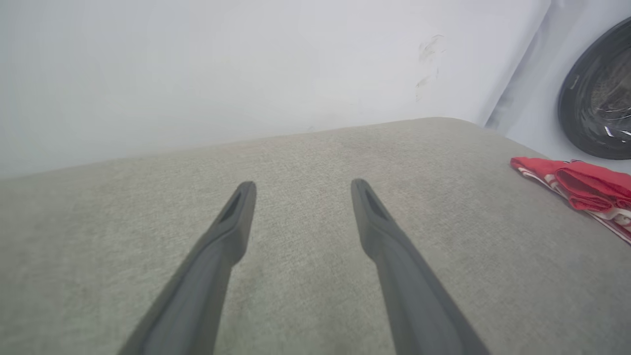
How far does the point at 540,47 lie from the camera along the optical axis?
0.794 m

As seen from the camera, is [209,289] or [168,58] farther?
[168,58]

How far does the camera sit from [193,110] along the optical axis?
0.449 m

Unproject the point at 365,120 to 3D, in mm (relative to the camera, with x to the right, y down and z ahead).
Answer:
(140, -131, 664)

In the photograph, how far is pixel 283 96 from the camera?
51.9cm

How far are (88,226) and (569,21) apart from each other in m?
1.207

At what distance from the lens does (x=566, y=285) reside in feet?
0.595

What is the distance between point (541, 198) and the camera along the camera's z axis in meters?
0.282

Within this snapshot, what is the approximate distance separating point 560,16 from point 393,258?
44.74 inches

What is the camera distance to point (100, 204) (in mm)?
197

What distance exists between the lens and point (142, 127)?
0.424 meters

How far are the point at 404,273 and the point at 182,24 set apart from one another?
0.462 meters

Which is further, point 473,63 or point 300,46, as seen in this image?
point 473,63

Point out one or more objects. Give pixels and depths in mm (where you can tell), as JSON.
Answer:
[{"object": "garment", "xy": [586, 185]}, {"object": "pale wall", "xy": [197, 74], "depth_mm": 420}, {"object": "cushion", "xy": [98, 246], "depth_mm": 162}]

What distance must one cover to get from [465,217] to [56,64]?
0.561 meters

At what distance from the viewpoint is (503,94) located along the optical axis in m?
0.934

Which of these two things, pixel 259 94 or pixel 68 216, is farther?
pixel 259 94

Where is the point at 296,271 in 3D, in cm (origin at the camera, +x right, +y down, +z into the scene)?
(-1.2, 7.1, 16.4)
